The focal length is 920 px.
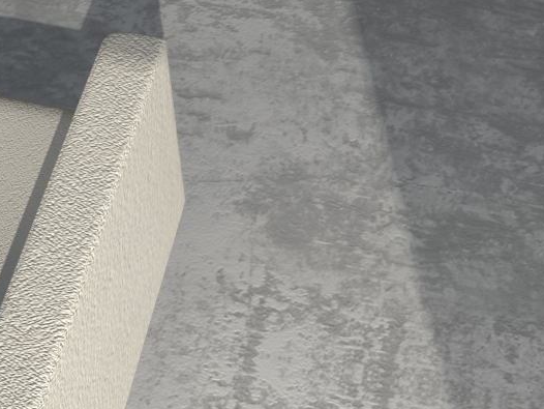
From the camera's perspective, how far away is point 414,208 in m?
1.86

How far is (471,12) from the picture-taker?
2.14m

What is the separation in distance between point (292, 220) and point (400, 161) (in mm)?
270

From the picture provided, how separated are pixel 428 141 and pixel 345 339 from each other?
493 mm

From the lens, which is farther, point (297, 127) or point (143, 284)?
point (297, 127)

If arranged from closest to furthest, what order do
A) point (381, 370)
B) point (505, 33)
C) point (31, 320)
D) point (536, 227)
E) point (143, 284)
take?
point (31, 320) < point (143, 284) < point (381, 370) < point (536, 227) < point (505, 33)

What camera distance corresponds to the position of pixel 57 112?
151 centimetres

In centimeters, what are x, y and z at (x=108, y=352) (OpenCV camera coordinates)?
(-23, 21, 129)

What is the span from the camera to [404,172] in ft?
6.26

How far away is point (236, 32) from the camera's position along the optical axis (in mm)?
2102

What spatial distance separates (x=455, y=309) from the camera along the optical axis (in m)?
1.75

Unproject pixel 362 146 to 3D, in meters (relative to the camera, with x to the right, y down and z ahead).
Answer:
(0.19, -0.12, 1.94)

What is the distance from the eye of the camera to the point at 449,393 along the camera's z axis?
65.2 inches

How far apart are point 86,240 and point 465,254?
35.9 inches

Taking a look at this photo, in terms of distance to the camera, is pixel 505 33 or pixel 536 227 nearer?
pixel 536 227

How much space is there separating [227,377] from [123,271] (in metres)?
0.45

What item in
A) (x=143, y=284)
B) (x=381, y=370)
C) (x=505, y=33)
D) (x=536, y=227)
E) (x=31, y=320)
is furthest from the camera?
(x=505, y=33)

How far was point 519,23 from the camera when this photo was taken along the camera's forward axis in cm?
213

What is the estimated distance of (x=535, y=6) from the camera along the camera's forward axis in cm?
216

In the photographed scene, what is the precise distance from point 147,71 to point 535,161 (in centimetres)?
98

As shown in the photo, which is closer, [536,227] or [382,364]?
[382,364]

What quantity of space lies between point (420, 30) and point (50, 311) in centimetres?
130

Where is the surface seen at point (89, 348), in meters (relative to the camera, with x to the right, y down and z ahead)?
(-0.24, 0.19, 1.19)
